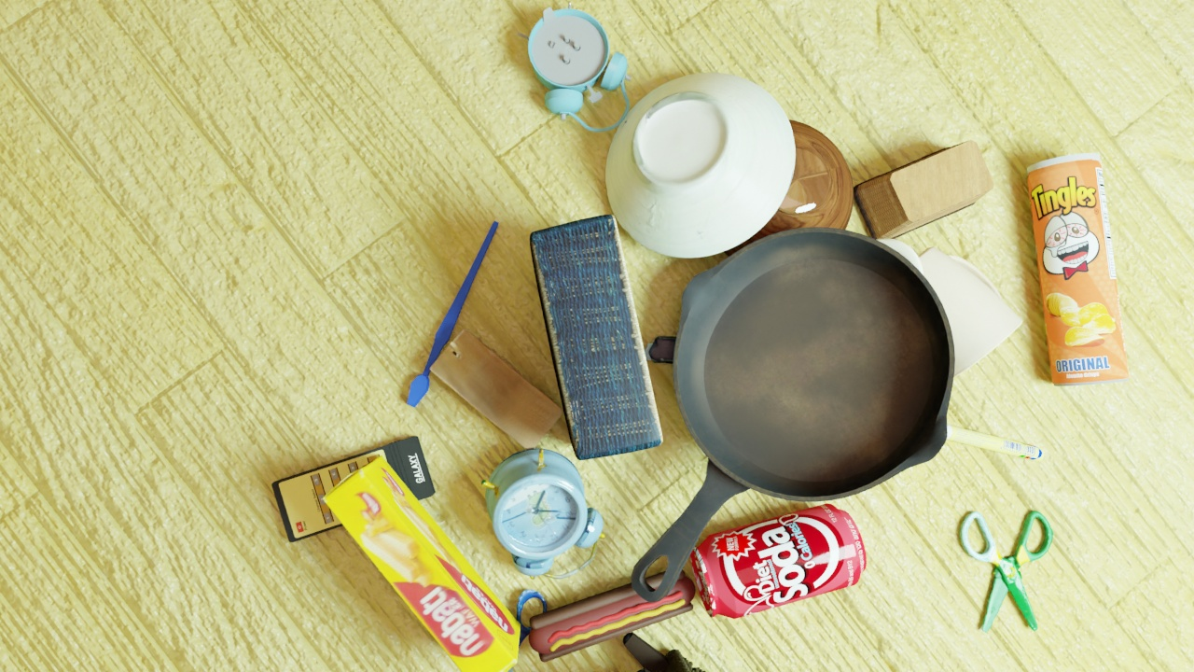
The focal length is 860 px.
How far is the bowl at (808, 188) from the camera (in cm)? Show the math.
Edges: (794, 120), (731, 253)
Real span across the view ≈ 13.5 cm
Span in pixels = √((794 - 731)² + (253 - 120)²) = 147 px
Distance = focal length · real span / span in pixels = 860 · 13.5 / 147 = 79.0 cm
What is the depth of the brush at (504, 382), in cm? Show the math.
Edges: (444, 347), (548, 433)
Real span across the view ≈ 12.0 cm
Span in pixels = √((548 - 444)² + (433 - 347)²) = 135 px
Distance = focal length · real span / span in pixels = 860 · 12.0 / 135 = 76.4 cm
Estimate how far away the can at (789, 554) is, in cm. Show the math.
Edges: (696, 584), (861, 537)
Real span across the view ≈ 15.3 cm
Span in pixels = √((861 - 696)² + (584 - 537)²) = 172 px
Distance = focal length · real span / span in pixels = 860 · 15.3 / 172 = 76.5 cm
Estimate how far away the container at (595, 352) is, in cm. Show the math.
Edges: (569, 222), (618, 455)
Real span across the view ≈ 20.1 cm
Span in pixels = √((618 - 569)² + (455 - 222)²) = 238 px
Distance = focal length · real span / span in pixels = 860 · 20.1 / 238 = 72.6 cm
